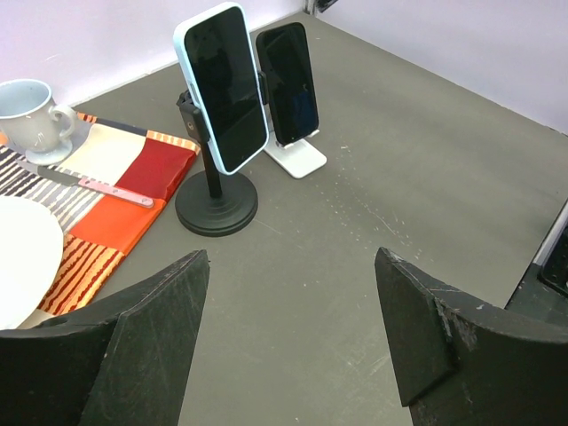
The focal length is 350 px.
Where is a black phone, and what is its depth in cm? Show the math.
Location: (282, 51)
Opposite edges: (278, 27), (298, 140)
Span in pixels = √((298 - 278)² + (140 - 27)²) = 115 px
True span ≈ 15.0 cm
Depth = focal length · true span / span in pixels = 350 · 15.0 / 115 = 45.7 cm
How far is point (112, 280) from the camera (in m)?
0.407
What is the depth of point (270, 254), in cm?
44.2
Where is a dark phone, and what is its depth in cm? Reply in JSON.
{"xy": [217, 44], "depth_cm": 29.2}
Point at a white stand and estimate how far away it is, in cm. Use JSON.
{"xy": [298, 157], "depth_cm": 54.1}
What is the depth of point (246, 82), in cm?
33.5
